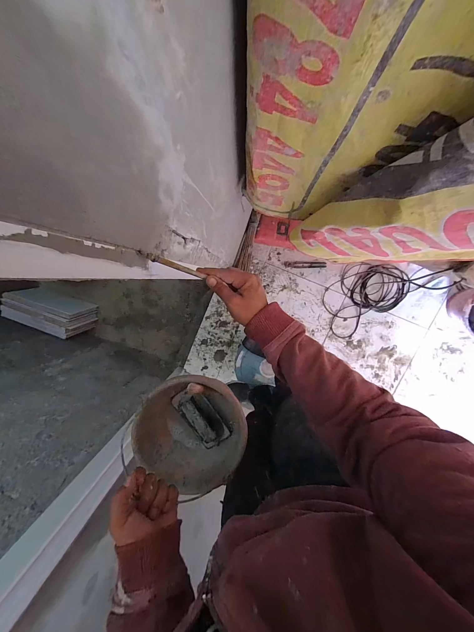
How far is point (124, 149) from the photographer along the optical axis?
0.692ft

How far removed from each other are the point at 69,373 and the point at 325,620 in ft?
4.253

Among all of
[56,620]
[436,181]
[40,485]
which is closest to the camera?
[436,181]

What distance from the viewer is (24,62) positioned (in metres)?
0.123

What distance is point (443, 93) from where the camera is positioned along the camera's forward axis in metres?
0.280

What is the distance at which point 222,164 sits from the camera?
481mm

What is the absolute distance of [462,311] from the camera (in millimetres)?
1214

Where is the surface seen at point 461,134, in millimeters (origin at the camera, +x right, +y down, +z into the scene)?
(263, -212, 285)

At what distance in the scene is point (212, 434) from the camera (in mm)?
571

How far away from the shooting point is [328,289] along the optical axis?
137.2 centimetres

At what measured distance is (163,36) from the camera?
201 mm

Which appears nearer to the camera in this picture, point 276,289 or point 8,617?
point 8,617

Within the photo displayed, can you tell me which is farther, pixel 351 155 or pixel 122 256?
pixel 351 155

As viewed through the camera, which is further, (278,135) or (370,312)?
(370,312)

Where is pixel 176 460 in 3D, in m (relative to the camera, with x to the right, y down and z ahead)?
(-0.140, 0.333, 0.562)

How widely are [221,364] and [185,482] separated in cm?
96.8

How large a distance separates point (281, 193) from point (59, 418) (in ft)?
3.397

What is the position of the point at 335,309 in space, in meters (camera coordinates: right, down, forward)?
(0.558, -0.038, 1.381)

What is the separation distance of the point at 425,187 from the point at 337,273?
1.046 meters

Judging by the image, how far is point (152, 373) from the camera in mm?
1422

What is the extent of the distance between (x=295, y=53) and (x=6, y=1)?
0.920 feet

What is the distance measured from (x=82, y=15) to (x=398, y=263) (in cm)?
149.7

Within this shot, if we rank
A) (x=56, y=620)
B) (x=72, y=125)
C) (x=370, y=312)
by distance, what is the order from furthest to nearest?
(x=370, y=312) > (x=56, y=620) > (x=72, y=125)
